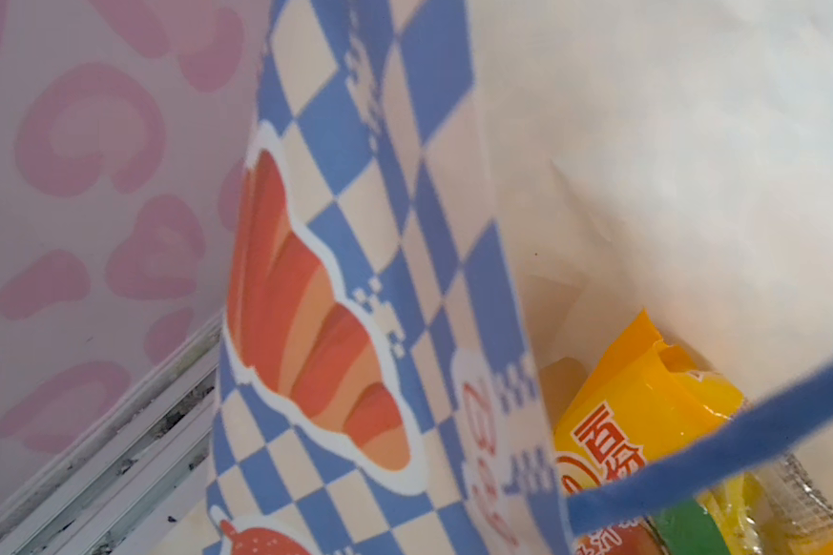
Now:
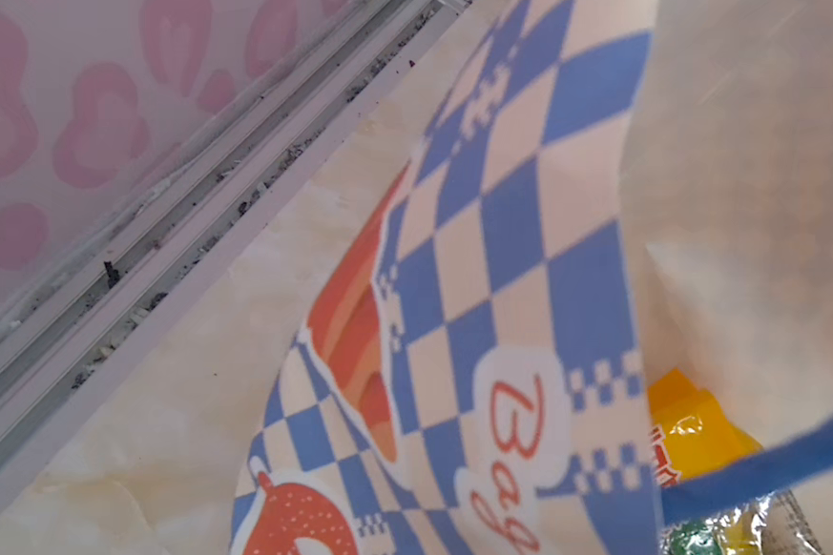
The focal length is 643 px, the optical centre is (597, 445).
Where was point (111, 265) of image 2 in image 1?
hidden
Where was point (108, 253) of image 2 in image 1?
hidden
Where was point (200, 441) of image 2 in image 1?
hidden
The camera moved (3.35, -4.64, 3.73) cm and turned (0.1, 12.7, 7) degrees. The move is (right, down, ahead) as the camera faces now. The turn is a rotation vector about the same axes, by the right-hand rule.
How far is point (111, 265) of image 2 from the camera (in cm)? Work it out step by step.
In image 1: hidden, so can't triangulate
Depth by eye ≈ 35.9 cm
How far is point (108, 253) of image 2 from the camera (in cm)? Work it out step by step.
In image 1: hidden, so can't triangulate
Depth by eye ≈ 36.4 cm
